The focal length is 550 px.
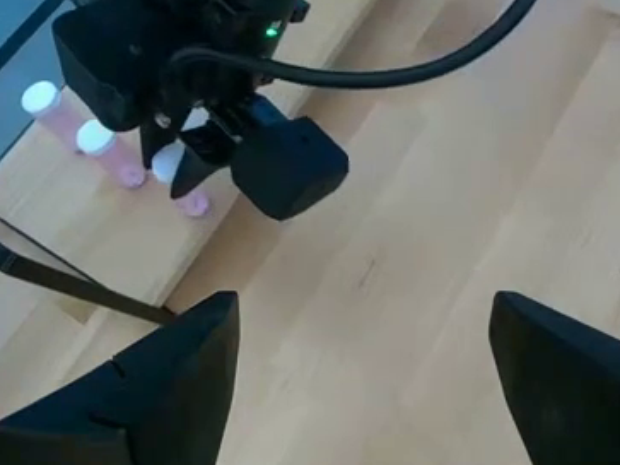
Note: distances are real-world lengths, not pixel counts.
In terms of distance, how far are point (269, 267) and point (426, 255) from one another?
0.121m

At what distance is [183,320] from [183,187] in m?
0.269

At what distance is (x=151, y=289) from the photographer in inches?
15.51

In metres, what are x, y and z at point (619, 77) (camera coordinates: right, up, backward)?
(0.256, 0.128, -0.452)

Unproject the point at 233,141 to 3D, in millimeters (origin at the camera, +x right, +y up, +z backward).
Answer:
(-41, 49, -294)

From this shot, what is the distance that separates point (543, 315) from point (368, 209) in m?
0.352

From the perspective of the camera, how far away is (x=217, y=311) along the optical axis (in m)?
0.095

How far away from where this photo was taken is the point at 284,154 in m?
0.272

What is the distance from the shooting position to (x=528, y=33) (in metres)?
0.484

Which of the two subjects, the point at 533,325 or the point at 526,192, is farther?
the point at 526,192

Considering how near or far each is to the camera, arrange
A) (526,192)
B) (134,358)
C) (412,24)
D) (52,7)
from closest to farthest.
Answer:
(134,358) → (526,192) → (412,24) → (52,7)

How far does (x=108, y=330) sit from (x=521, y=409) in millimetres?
397

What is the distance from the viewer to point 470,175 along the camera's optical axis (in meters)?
0.439

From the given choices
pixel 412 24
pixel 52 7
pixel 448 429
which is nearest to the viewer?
pixel 448 429

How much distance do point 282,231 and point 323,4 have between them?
0.200 meters

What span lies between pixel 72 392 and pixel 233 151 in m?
0.236

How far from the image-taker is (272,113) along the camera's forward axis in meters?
0.302

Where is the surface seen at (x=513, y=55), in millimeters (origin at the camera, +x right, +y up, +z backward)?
(177, 154, -477)

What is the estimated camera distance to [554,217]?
0.414 meters

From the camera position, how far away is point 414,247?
423 mm

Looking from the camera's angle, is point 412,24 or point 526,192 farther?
point 412,24

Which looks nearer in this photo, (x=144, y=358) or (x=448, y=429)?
(x=144, y=358)

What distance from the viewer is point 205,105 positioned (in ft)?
0.923
